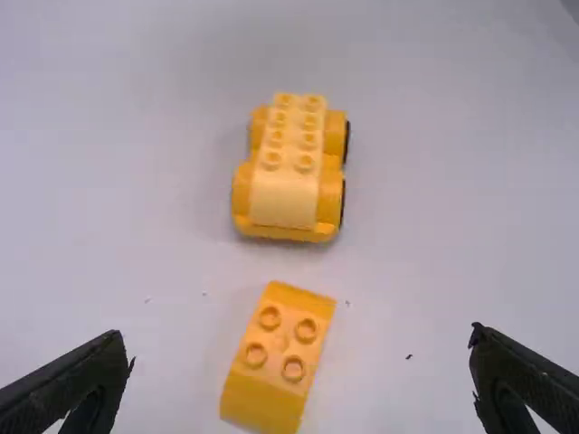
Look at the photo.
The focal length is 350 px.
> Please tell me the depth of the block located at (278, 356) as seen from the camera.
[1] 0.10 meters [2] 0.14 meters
2
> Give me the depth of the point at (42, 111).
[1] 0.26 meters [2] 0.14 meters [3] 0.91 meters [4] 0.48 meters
1
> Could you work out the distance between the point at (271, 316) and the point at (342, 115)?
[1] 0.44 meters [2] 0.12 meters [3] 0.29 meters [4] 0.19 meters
2
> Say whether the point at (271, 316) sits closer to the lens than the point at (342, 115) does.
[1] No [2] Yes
2
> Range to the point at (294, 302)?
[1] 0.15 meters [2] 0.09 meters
1
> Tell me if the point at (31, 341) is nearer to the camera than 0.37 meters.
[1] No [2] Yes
2
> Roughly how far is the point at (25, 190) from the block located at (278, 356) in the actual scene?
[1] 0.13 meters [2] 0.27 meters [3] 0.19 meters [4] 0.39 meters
3
